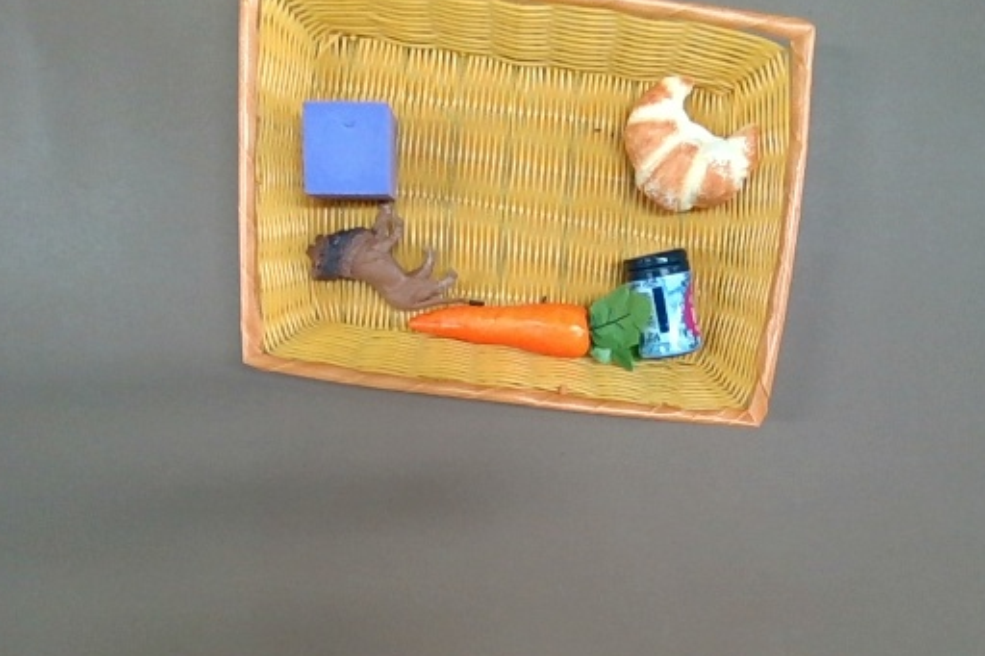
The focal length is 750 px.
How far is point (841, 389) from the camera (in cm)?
61.5
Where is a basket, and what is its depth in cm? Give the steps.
Position in the image: (512, 79)
Edges: (241, 159), (797, 223)
Apparent size = sqrt((797 - 241)^2 + (223 - 159)^2) = 560 px
True size: about 39.3 cm
Distance = focal length * true size / apparent size = 750 * 39.3 / 560 = 52.6 cm
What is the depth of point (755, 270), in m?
0.564
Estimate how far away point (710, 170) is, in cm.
53.5
